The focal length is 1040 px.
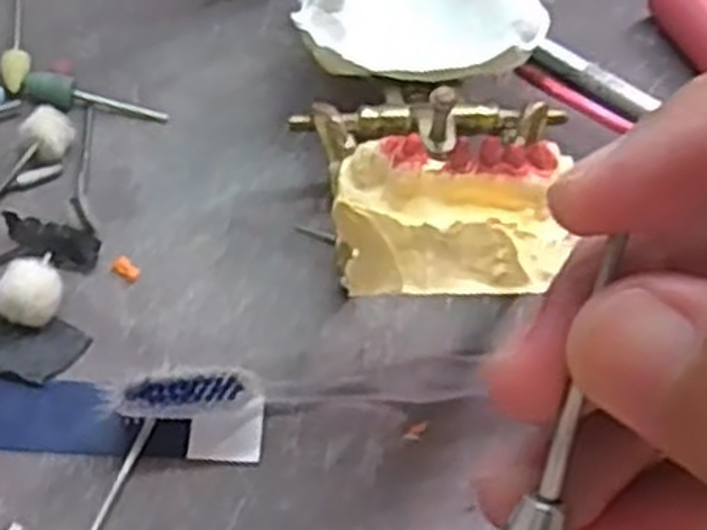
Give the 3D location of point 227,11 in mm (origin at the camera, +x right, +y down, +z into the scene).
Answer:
(-45, -90, 362)

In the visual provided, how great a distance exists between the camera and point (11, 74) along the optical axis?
33.2 cm

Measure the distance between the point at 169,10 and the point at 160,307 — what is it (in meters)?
0.122

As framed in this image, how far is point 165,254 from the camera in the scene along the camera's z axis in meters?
0.306

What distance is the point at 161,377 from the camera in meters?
0.260

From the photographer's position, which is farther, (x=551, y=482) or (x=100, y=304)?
(x=100, y=304)

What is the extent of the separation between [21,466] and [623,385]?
0.634 feet

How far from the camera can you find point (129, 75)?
344mm

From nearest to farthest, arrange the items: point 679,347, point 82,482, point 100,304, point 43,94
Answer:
point 679,347, point 82,482, point 100,304, point 43,94

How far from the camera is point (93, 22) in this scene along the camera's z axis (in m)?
0.353

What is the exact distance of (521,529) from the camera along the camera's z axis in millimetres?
129

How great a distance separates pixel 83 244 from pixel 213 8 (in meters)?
0.110

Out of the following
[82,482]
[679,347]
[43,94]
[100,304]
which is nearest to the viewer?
[679,347]

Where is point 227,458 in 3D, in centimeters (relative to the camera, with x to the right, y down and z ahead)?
(-3.4, 5.1, 27.3)

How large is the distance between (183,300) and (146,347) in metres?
0.018

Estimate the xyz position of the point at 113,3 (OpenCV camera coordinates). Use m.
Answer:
(-0.085, -0.093, 0.360)

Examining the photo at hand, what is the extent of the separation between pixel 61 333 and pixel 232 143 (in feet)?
0.277

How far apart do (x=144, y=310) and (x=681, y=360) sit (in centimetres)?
20.2

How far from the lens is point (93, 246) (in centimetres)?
30.0

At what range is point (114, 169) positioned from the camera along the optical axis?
322mm

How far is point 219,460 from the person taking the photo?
27.2 cm

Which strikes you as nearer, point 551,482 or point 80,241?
point 551,482

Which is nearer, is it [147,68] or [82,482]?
[82,482]
